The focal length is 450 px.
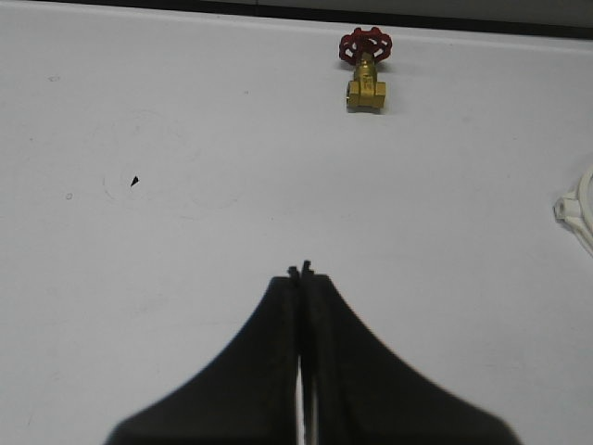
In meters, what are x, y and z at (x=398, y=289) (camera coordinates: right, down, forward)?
(0.077, 0.066, 0.343)

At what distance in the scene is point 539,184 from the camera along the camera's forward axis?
1.327 ft

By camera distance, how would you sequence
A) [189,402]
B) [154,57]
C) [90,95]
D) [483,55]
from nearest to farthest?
1. [189,402]
2. [90,95]
3. [154,57]
4. [483,55]

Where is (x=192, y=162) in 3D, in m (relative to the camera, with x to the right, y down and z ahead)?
(-0.092, -0.034, 0.396)

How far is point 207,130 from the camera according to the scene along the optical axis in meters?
0.417

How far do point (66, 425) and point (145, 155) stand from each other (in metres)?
0.213

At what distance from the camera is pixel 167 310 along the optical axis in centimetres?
32.5

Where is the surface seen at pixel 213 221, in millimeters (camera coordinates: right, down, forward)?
(-67, 15, 366)

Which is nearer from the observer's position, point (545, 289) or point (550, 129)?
point (545, 289)

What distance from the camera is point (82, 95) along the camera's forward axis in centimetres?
43.1

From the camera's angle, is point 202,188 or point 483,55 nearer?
point 202,188

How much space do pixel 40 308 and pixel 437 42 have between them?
1.500 feet

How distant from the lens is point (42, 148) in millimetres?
395

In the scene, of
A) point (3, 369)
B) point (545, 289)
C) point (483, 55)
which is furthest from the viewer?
point (483, 55)

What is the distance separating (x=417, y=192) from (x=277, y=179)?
4.78 inches

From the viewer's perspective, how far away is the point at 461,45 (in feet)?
1.648

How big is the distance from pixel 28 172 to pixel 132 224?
10.4 cm

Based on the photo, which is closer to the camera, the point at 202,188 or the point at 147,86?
the point at 202,188

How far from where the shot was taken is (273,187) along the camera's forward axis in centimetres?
38.7

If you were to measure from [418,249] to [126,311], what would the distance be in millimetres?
224

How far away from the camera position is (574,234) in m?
0.378

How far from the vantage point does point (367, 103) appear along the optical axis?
432 mm

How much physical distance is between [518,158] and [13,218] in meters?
0.432
